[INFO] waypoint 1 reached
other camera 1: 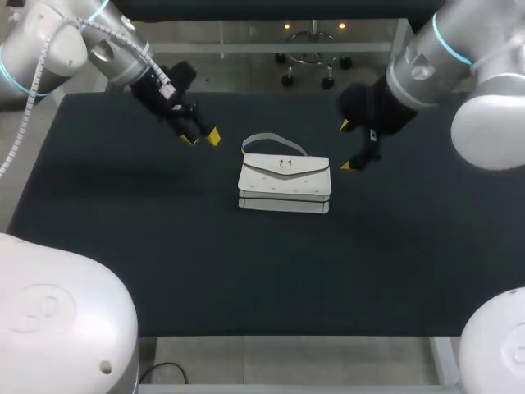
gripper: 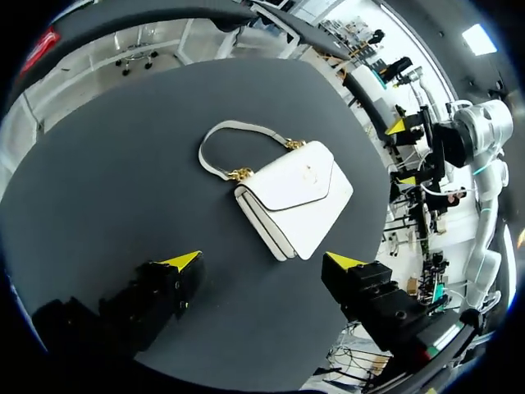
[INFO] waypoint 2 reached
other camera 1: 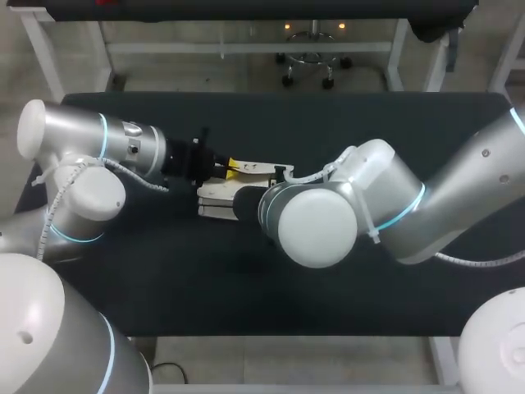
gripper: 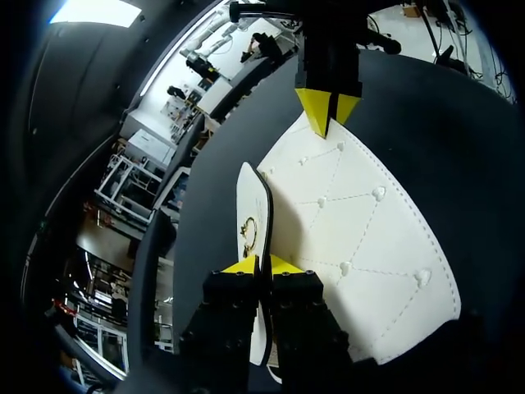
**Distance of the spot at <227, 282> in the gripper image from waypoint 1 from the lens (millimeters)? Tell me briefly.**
It's 216 mm away.

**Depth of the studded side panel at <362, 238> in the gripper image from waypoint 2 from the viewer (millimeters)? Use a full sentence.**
The camera is 74 mm from the studded side panel at <362, 238> in the gripper image from waypoint 2.

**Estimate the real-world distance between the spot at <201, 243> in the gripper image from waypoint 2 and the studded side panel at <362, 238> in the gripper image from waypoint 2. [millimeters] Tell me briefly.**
About 321 mm, straight-line.

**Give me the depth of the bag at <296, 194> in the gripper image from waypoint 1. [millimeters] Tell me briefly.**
Approximately 240 mm.

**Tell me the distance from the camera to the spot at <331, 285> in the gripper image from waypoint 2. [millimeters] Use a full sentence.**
The spot at <331, 285> in the gripper image from waypoint 2 sits about 78 mm away.

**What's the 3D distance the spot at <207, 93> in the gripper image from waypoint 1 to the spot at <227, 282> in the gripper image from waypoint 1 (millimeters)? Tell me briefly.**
~328 mm

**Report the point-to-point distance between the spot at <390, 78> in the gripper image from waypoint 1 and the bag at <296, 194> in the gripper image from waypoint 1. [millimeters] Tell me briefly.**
I get 5058 mm.

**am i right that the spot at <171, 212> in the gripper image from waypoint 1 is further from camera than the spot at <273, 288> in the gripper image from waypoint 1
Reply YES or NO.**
NO

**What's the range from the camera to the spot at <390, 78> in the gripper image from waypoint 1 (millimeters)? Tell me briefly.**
Roughly 2747 mm.

